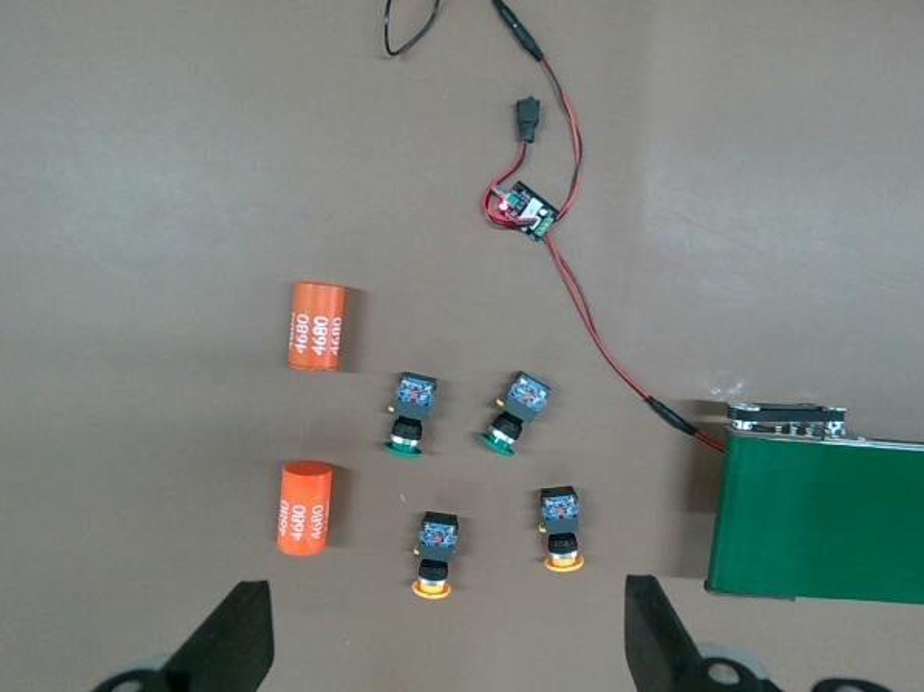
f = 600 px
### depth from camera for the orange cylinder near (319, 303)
21.3 inches

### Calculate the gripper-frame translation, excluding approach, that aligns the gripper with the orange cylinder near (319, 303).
Left: 5.7 inches, then up: 3.3 inches

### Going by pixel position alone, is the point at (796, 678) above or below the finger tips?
Below

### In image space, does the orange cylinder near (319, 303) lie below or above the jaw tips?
Above

